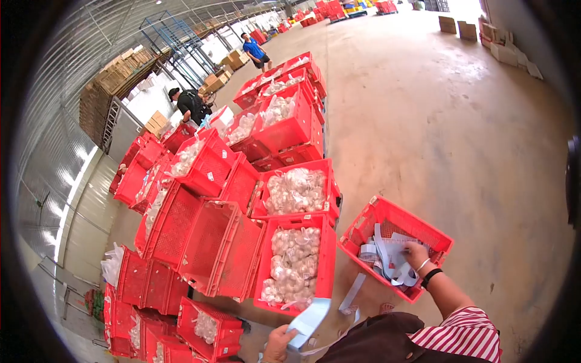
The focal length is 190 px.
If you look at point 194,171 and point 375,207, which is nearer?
point 194,171

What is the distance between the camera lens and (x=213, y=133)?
1142 millimetres

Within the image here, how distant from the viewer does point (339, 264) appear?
116.7 cm

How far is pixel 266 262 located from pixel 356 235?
62.3cm

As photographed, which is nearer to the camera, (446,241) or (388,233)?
(446,241)

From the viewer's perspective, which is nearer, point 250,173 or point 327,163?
point 327,163

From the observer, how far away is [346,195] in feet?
5.33

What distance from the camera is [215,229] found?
131.4 cm

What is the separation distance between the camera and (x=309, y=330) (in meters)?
0.35

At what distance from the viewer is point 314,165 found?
4.544 feet

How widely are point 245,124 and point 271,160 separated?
0.51m

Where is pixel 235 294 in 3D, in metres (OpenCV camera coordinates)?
(-0.390, 0.700, 0.970)

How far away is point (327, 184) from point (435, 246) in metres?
0.85

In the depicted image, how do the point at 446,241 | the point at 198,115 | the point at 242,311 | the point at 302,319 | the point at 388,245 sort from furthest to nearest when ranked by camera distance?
the point at 198,115, the point at 242,311, the point at 388,245, the point at 446,241, the point at 302,319

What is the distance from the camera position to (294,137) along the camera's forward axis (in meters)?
1.52

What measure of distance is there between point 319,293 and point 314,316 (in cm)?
49.6

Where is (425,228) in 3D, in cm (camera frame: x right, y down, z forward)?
(75.1, 26.3, 87.4)

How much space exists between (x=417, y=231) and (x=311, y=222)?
2.304 feet

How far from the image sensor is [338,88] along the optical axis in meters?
2.63

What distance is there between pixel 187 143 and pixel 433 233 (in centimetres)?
194.6

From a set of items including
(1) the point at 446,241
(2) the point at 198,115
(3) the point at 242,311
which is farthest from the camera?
(2) the point at 198,115

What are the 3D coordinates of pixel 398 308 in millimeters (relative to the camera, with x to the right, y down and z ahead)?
(661, 819, 863)

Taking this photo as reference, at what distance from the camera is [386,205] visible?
3.608 feet
